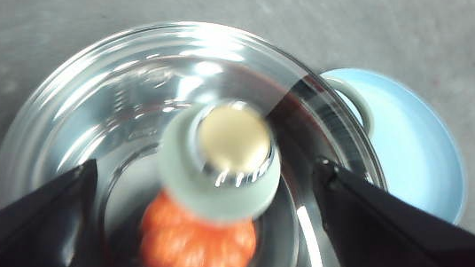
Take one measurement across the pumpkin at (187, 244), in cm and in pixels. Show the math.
True size ≈ 7.4 cm
Opposite edges: (142, 229), (246, 264)
Size in pixels = √((246 − 142)² + (264 − 229)²) = 110 px
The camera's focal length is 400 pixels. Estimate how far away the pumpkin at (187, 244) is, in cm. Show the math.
Distance from the camera = focal length × true size ÷ size in pixels = 400 × 7.4 ÷ 110 = 26.9 cm
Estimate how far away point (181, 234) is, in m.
0.259
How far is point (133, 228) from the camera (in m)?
0.343
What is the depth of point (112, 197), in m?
0.354
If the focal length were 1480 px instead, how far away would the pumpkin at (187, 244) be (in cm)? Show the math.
Distance from the camera = focal length × true size ÷ size in pixels = 1480 × 7.4 ÷ 110 = 99.6 cm
